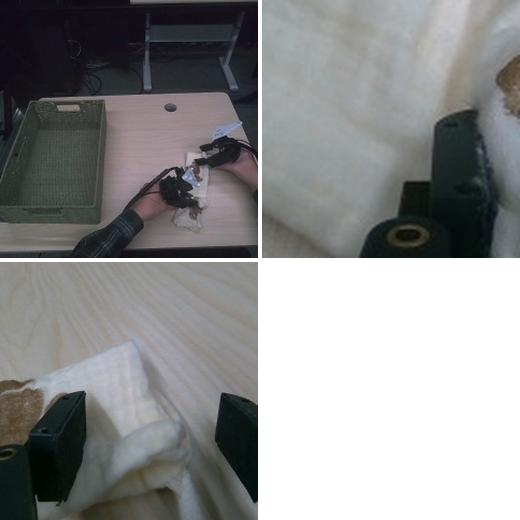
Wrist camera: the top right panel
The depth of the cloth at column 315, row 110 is 10.2 cm.
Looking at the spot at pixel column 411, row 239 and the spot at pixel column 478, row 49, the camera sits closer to the spot at pixel column 411, row 239.
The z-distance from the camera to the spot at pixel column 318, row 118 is 10.1 cm.
